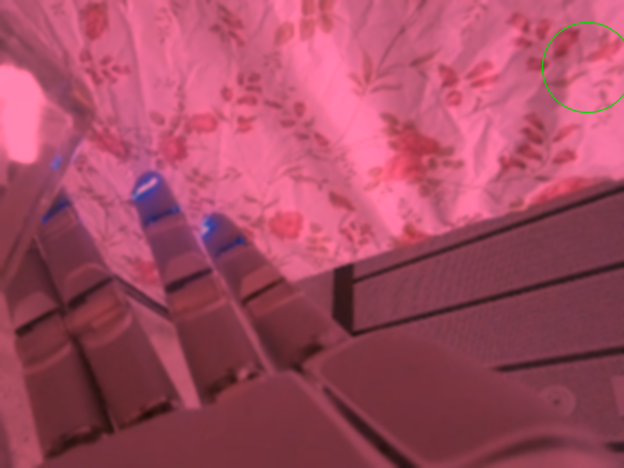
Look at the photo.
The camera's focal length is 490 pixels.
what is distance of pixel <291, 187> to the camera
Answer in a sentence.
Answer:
Pixel <291, 187> lies at roughly 78 cm from the camera.
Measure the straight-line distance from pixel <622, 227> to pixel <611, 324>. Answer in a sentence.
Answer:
A string stretched from pixel <622, 227> to pixel <611, 324> would measure 23 cm.
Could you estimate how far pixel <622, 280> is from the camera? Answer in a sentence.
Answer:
The distance from the camera to pixel <622, 280> is 147 cm.
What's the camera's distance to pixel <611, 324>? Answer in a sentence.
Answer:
From where the picture was taken, pixel <611, 324> is about 144 cm away.
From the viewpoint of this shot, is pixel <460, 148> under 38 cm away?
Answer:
No.
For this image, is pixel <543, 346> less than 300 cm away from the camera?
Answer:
Yes.
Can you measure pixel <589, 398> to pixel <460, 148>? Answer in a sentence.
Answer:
The direct distance between pixel <589, 398> and pixel <460, 148> works out to 94 cm.
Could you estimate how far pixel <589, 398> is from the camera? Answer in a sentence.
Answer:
Pixel <589, 398> has a depth from the camera of 138 cm.
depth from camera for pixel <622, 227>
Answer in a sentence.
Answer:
The range from the camera to pixel <622, 227> is 153 cm.
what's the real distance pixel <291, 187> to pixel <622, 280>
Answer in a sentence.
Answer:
In the real scene, pixel <291, 187> and pixel <622, 280> are separated by 103 cm, point to point.
